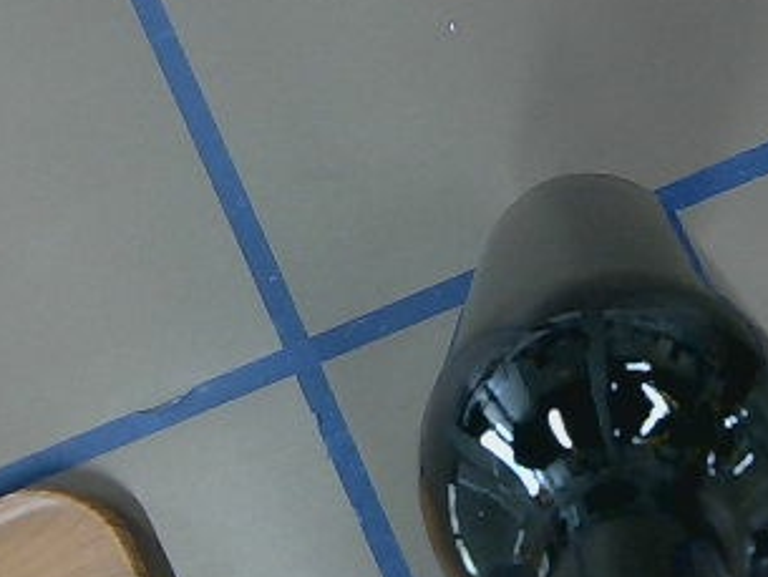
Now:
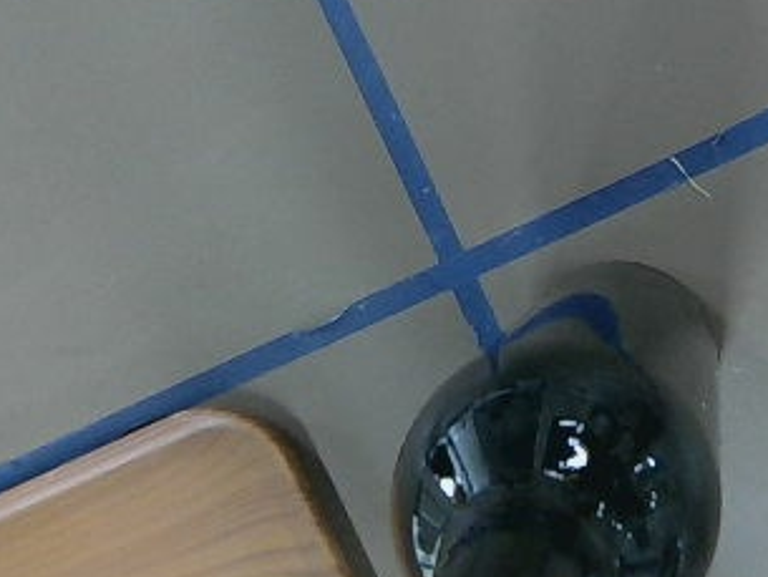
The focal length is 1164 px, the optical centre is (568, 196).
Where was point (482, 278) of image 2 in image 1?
[325, 364]
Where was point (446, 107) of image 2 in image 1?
[294, 196]
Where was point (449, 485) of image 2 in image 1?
moved
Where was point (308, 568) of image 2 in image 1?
out of view
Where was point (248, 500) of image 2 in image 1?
out of view
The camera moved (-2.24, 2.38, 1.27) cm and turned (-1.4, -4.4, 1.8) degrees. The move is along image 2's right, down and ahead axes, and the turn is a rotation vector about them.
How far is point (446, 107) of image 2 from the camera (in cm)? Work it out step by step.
Same point in image 1: (294, 196)
Lens distortion: small
Corrected for the turn = (294, 196) rotated by (1.4, 4.4, -1.8) degrees = (386, 175)
Parallax in y = 175 − 107 = 68 px
Pixels from centre = 175 − 196 = -21 px
Depth = (focal length × move down − pixels from centre × move ahead) / parallax = (1164 × 2.38 − (-21) × 1.27) / 68 = (2770.32 − (-26.67)) / 68 = 2796.99 / 68 = 41.1 cm
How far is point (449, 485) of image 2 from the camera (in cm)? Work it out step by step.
Same point in image 1: it moved, so can't triangulate
Estimated depth ≈ 24.4 cm
